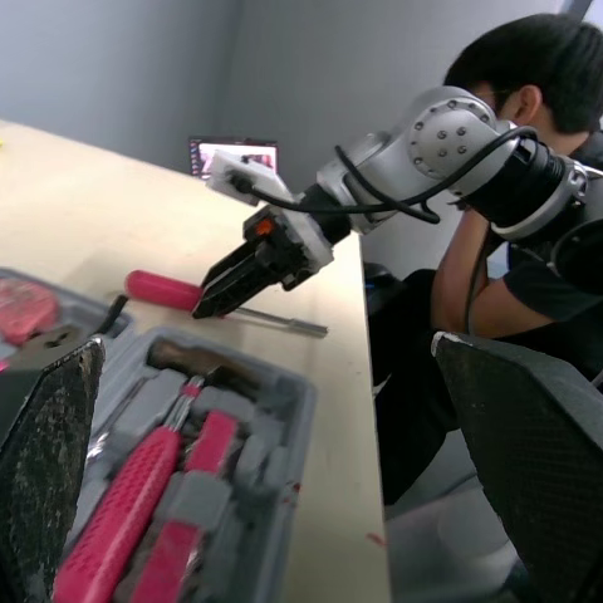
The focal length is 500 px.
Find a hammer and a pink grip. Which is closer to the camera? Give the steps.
Hammer: pixel (194, 361), depth ≈ 30.9 cm
Pink grip: pixel (88, 577), depth ≈ 17.8 cm
Compare the depths: 17.8 < 30.9
Answer: pink grip
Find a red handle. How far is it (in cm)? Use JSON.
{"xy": [177, 543], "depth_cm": 20.0}
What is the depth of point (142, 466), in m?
0.227
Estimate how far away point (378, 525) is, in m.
0.258
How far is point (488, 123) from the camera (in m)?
0.304
